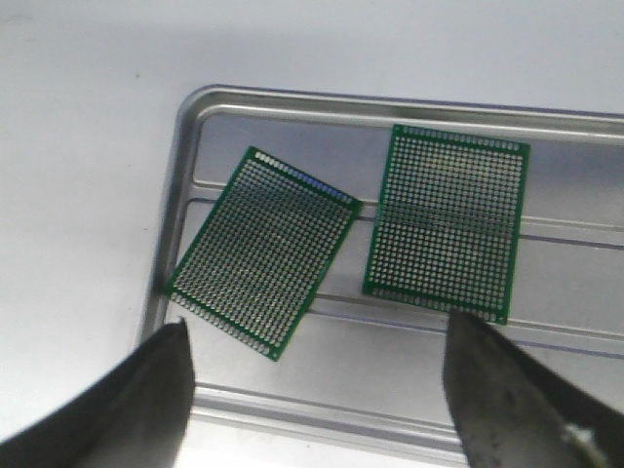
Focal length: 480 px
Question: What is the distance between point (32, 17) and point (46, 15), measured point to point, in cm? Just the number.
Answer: 0.8

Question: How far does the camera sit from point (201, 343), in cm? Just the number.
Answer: 21.2

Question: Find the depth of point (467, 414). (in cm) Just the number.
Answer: 10.8

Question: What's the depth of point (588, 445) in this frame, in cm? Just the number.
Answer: 6.4

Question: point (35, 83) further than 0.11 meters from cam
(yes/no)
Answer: Yes

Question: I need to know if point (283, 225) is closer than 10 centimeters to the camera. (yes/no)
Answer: No

